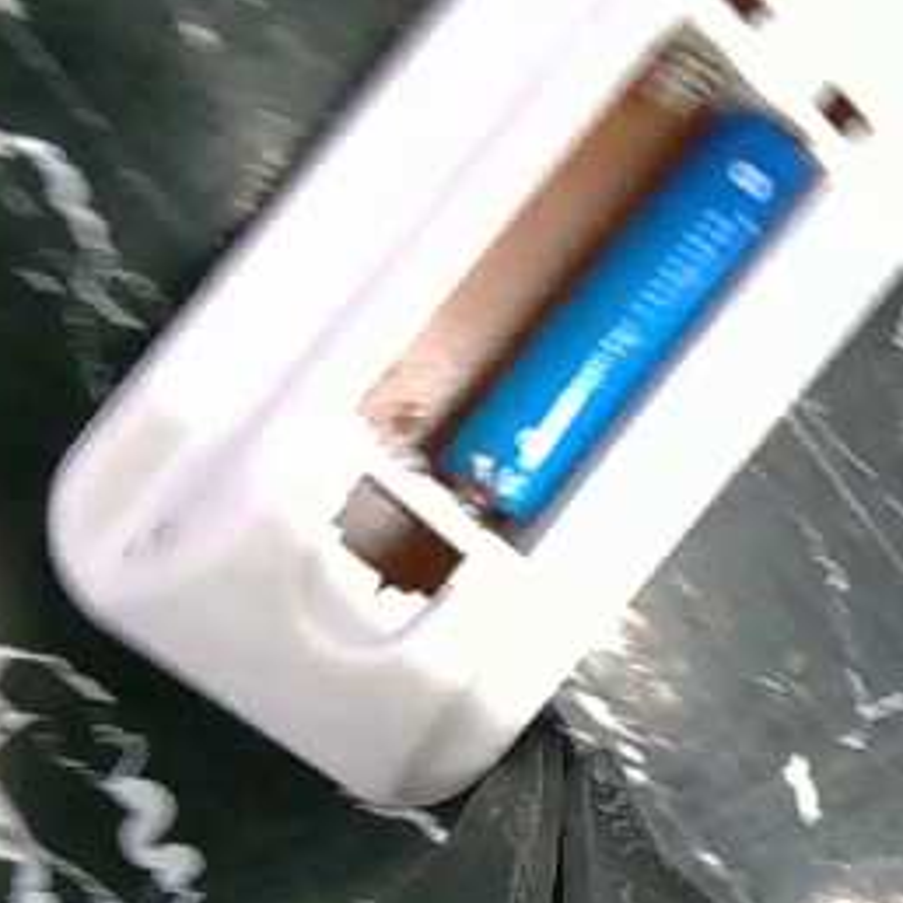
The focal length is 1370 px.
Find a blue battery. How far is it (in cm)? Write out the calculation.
Location: (736, 183)
Edges: (479, 493), (785, 128)
Apparent size = sqrt((785 - 479)^2 + (493 - 128)^2) = 476 px
Physical size: about 4.5 cm
Distance = focal length * physical size / apparent size = 1370 * 4.5 / 476 = 13.0 cm
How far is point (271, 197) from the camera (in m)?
0.129
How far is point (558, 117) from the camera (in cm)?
12.4
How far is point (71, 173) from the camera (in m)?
0.123
